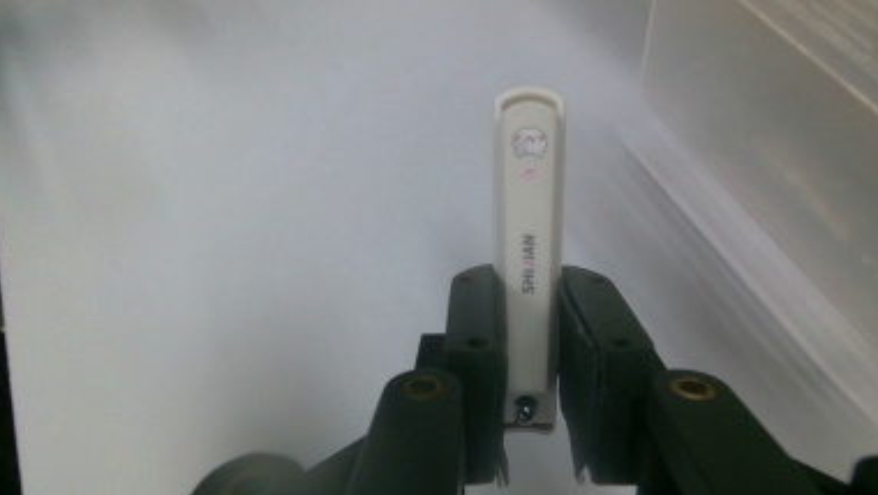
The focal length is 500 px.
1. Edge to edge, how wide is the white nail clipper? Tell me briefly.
Edge to edge, the white nail clipper spans 1.1 cm.
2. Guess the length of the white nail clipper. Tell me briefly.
The estimated length of the white nail clipper is 5.8 cm.
